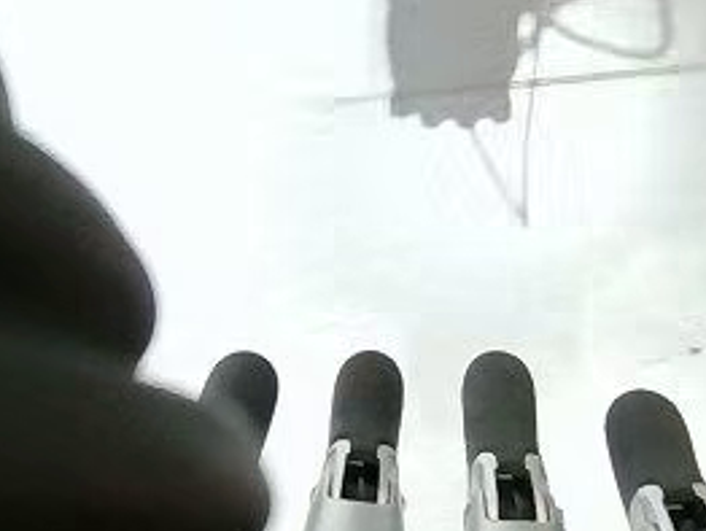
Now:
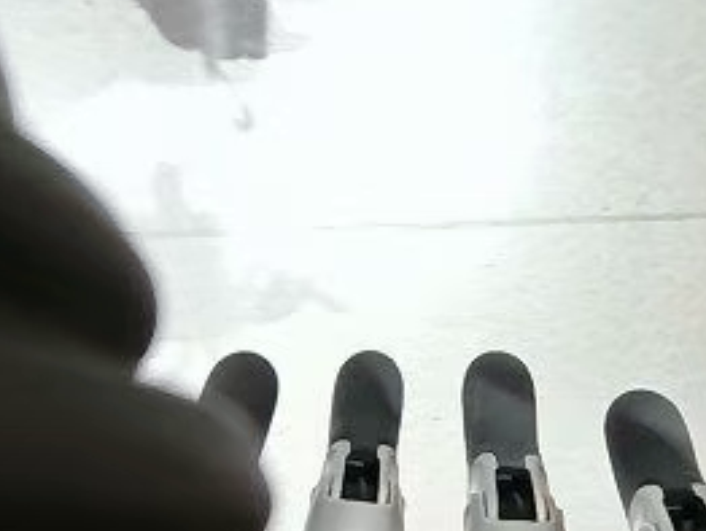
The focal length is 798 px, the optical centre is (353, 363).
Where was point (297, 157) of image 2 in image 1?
[151, 53]
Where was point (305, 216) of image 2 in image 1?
[164, 116]
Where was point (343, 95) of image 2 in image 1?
out of view
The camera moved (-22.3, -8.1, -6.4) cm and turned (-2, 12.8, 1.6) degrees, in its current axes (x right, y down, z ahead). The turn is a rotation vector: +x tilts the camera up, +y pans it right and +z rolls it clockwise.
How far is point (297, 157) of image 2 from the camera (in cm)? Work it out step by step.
Same point in image 1: (151, 53)
Lens distortion: small
Without the rotation = (151, 53) rotated by (2, -12.8, -1.6) degrees = (-69, 0)
Shift in x = -69 - 297 = -366 px
Pixels from centre = -69 - 353 = -422 px
Depth = (focal length * move right - pixels from centre * move ahead) / shift = (798 * (-22.3) - (-422) * (-6.4)) / (-366) = (-17795.4 - 2700.8) / (-366) = -20496.2 / (-366) = 56.0 cm
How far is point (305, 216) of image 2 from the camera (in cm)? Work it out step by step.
Same point in image 1: (164, 116)
Lens distortion: small
Without the rotation = (164, 116) rotated by (2, -12.8, -1.6) degrees = (-50, 71)
Shift in x = -50 - 305 = -355 px
Pixels from centre = -50 - 353 = -403 px
Depth = (focal length * move right - pixels from centre * move ahead) / shift = (798 * (-22.3) - (-403) * (-6.4)) / (-355) = (-17795.4 - 2579.2) / (-355) = -20374.6 / (-355) = 57.4 cm
